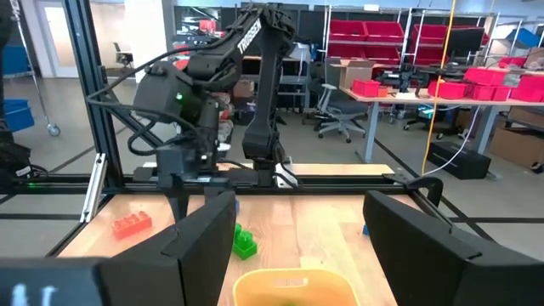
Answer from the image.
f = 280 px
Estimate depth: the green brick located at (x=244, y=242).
about 1.5 ft
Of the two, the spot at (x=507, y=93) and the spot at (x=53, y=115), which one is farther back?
the spot at (x=53, y=115)
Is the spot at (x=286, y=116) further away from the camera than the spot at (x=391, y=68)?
yes
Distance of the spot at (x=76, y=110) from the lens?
about 13.7 ft
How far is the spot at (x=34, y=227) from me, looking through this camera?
about 4.9 ft
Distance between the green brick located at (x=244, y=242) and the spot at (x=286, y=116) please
about 13.9 ft
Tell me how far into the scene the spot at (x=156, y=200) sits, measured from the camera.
about 2.1 ft
